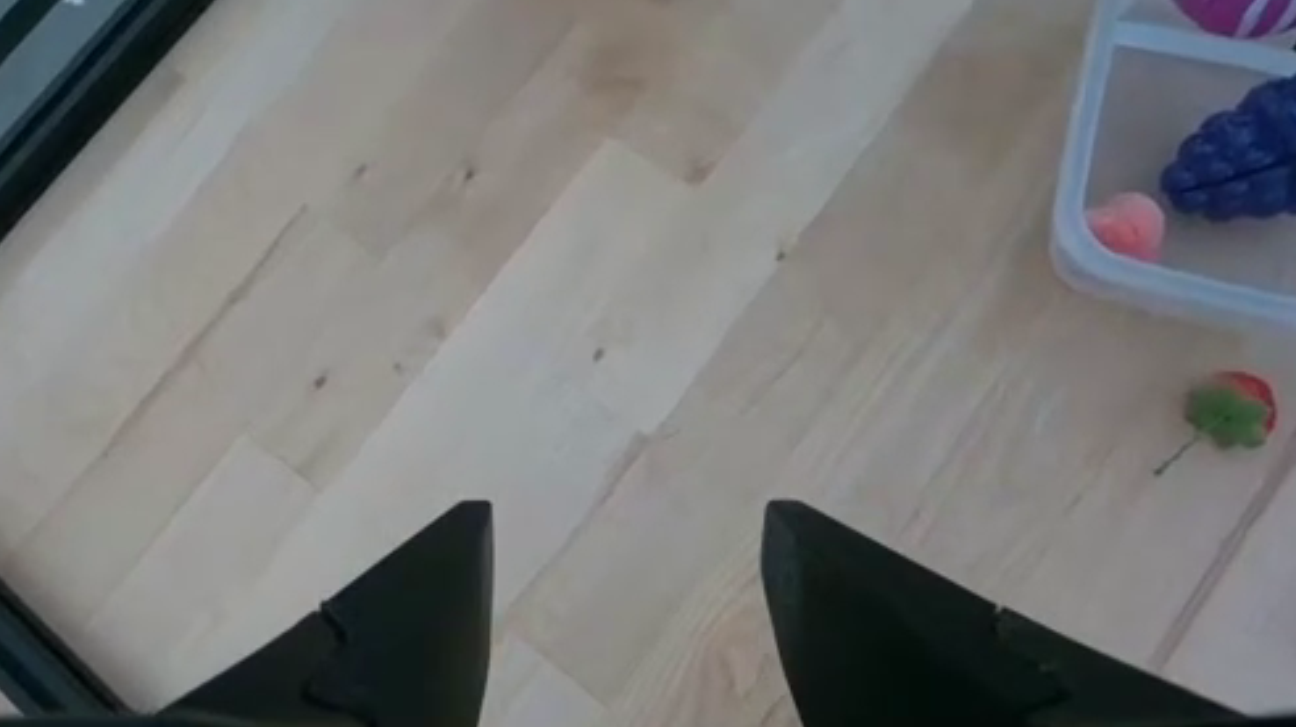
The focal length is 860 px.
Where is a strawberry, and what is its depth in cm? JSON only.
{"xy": [1231, 401], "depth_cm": 29.5}
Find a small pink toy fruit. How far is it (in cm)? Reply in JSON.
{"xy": [1126, 222], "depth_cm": 30.4}
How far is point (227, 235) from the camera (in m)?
0.382
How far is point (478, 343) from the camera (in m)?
0.354
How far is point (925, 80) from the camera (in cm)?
35.7
